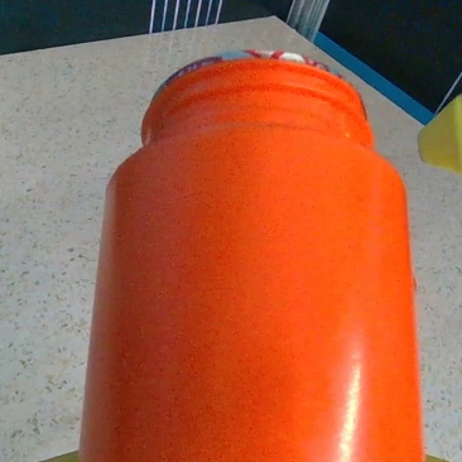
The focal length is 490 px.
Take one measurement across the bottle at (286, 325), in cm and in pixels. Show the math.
Real size ≈ 4.7 cm
Edges: (92, 325), (415, 325)
Size in the image = 415 − 92 = 323 px
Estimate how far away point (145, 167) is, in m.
0.069
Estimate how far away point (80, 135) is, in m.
0.445
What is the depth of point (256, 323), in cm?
6.0
